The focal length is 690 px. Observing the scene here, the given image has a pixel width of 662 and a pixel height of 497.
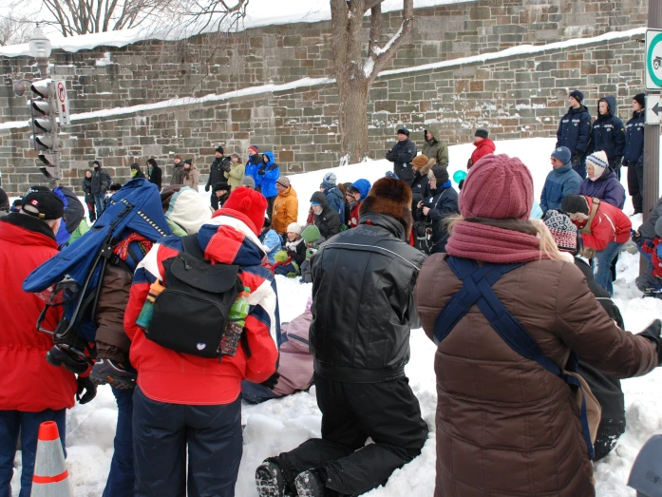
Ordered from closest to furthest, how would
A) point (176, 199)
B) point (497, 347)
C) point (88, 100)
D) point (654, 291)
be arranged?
1. point (497, 347)
2. point (176, 199)
3. point (654, 291)
4. point (88, 100)

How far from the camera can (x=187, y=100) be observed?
1990cm

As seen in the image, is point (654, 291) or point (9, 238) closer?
point (9, 238)

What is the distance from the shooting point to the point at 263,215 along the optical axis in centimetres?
337

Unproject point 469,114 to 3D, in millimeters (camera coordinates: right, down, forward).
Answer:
(3997, -3860, 19790)

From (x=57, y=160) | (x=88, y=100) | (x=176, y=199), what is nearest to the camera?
(x=176, y=199)

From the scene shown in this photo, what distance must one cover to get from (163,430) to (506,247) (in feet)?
5.45

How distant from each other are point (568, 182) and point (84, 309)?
22.0 ft

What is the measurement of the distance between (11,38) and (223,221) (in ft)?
143

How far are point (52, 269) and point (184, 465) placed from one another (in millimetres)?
1092

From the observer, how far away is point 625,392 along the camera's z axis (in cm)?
405

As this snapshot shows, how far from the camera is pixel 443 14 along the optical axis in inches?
774

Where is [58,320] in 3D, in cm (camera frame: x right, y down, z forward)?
(-137, 36, 347)

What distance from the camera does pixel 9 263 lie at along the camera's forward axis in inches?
135

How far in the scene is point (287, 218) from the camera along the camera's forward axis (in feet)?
35.3

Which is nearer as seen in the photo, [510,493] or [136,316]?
[510,493]

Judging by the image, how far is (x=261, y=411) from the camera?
14.9 feet

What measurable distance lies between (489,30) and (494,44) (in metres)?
0.40

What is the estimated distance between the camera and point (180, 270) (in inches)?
115

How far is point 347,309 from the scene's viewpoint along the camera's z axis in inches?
137

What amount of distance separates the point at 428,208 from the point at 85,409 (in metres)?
5.16

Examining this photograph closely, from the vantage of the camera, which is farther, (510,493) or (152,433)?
(152,433)

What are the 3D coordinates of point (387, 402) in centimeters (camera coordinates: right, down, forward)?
(29, 79, 354)
